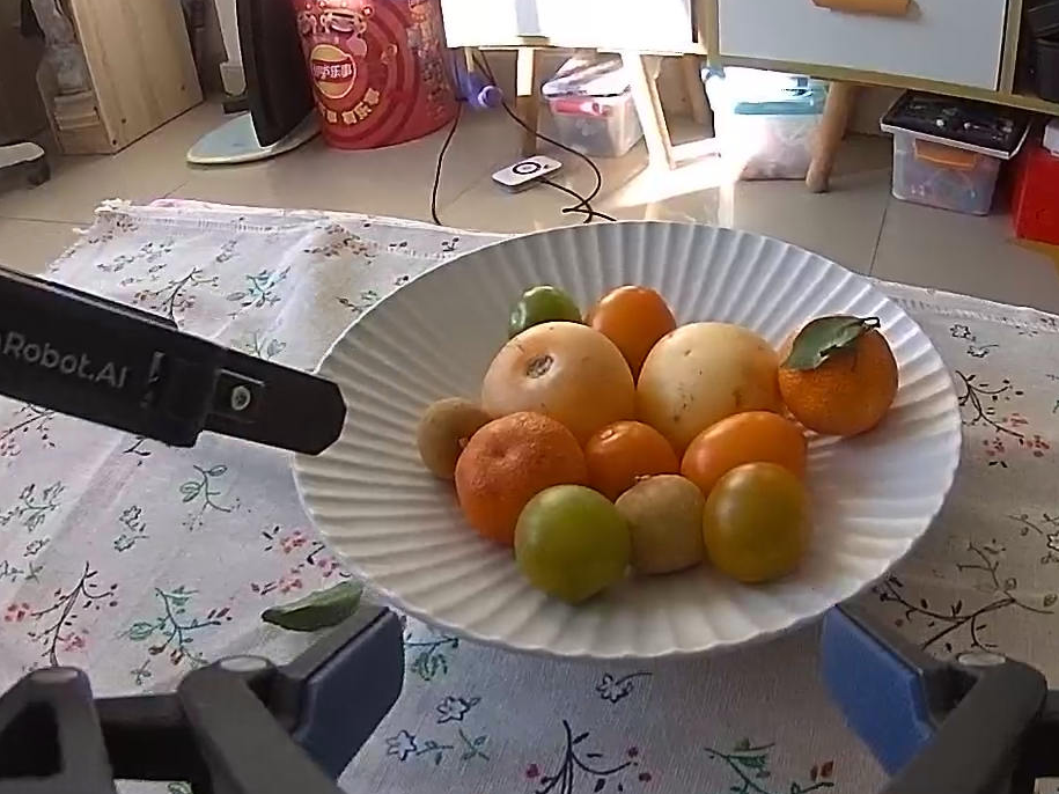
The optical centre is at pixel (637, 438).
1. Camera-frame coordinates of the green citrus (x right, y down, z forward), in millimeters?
(-10, 30, 213)
